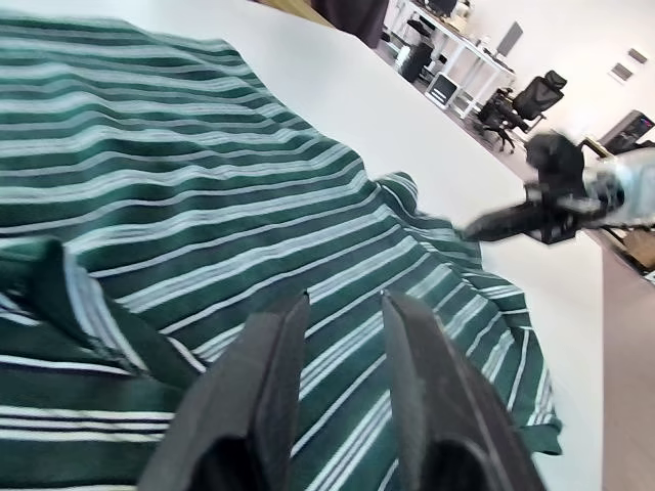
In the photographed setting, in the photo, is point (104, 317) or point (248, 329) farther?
point (104, 317)

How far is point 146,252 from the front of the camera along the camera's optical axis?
15.3cm

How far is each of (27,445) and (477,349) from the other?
0.239 metres

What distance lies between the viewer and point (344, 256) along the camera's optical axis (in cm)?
22.5

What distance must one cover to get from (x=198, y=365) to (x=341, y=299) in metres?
0.094

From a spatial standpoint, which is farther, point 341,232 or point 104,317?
point 341,232

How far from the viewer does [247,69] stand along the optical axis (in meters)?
0.346

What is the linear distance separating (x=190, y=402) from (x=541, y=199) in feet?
1.074

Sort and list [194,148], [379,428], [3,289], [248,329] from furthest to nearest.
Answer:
[194,148] → [379,428] → [3,289] → [248,329]

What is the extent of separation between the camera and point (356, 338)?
0.610ft

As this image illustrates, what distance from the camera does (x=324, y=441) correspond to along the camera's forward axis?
14.1cm

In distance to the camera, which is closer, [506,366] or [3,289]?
[3,289]

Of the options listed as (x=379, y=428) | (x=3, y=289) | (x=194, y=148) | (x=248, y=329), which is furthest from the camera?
(x=194, y=148)

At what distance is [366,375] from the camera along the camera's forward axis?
0.173 metres

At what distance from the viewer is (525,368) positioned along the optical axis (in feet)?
0.761

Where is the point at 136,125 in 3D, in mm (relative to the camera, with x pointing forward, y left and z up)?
(210, 133, 95)

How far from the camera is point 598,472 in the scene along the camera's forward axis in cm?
22.4

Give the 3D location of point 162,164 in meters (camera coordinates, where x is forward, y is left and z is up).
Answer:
(0.198, 0.109, 0.065)

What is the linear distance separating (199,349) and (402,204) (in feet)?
0.752

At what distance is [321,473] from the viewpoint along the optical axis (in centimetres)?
13.2

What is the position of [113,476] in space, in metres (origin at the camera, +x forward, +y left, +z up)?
(0.098, 0.070, -0.067)

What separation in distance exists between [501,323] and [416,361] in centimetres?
23.1

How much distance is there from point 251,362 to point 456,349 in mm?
44
